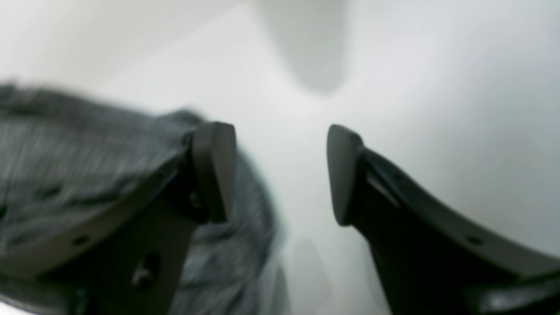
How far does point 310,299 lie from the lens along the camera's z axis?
0.18 m

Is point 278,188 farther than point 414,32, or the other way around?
point 414,32

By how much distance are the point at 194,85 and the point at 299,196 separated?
0.469 feet

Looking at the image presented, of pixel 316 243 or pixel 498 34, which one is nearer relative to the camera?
pixel 316 243

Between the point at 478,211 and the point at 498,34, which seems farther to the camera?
the point at 498,34

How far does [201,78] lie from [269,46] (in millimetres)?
79

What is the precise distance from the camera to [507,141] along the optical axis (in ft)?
0.79

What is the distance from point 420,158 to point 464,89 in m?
0.11

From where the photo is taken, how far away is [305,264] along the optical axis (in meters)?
0.19

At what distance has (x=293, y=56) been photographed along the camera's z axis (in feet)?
0.82

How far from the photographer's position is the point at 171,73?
0.23 m

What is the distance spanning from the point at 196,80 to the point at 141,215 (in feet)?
0.64

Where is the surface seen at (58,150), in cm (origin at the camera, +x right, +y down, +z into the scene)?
(-17.9, -0.6, 19.1)

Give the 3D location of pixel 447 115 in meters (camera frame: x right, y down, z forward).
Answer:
(0.170, -0.044, 0.244)

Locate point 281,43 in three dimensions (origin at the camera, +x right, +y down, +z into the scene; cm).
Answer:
(0.0, -12.2, 25.4)

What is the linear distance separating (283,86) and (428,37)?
7.32 inches

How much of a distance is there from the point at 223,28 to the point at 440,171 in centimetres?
26.0

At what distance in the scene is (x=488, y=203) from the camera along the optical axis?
21.8cm

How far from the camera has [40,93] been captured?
212mm

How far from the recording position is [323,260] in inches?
7.43

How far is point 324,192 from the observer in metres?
0.21
